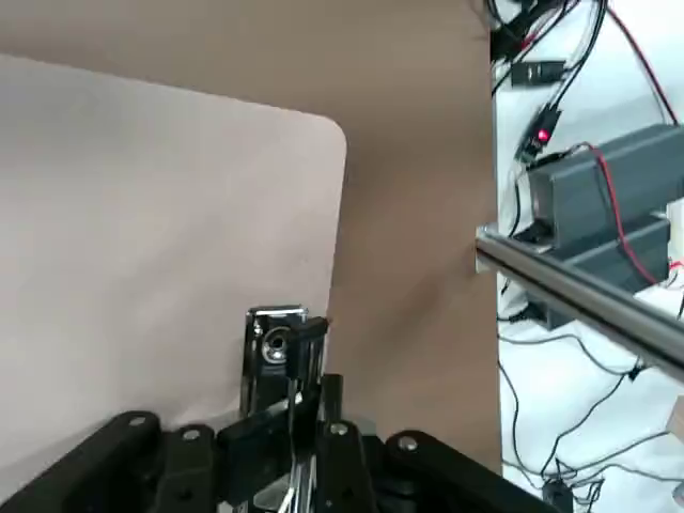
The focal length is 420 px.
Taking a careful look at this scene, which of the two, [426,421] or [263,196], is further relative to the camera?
[426,421]

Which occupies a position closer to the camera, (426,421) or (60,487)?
(60,487)

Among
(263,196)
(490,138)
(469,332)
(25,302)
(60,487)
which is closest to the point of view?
(60,487)

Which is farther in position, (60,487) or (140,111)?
(140,111)

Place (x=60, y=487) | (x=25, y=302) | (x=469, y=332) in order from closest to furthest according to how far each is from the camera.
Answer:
(x=60, y=487)
(x=25, y=302)
(x=469, y=332)

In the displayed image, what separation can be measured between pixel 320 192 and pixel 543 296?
45.2 cm

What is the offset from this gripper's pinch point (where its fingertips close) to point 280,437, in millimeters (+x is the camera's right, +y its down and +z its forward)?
(-8, -4, -47)

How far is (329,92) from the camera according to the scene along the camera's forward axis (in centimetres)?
52.6

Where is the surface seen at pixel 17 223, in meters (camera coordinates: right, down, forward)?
(-0.082, -0.010, 0.103)

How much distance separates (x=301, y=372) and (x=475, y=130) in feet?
1.81

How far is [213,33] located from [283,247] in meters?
0.45

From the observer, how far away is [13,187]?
0.10 metres

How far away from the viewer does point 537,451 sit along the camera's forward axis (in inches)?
33.63

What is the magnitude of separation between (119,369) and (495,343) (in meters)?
0.70

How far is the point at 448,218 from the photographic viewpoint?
62.5 centimetres

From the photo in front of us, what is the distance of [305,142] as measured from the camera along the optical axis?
134mm

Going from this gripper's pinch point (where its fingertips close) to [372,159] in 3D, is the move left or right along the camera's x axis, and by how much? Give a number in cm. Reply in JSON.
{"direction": "right", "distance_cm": 4.7}

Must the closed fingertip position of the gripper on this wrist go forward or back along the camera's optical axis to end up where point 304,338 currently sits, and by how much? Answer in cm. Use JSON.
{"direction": "back", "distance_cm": 2.6}

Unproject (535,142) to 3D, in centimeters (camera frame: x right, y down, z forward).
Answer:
(28.6, -17.8, 61.4)

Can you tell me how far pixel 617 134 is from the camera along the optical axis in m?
0.66

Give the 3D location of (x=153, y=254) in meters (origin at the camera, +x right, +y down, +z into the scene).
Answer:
(-0.055, -0.002, 0.119)

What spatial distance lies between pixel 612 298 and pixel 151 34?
571 millimetres

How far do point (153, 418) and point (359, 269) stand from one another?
0.51 metres

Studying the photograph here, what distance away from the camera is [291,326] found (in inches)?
5.30

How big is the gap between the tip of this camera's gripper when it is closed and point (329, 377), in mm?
16

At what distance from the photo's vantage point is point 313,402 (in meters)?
0.13

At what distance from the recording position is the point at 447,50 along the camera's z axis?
546 mm
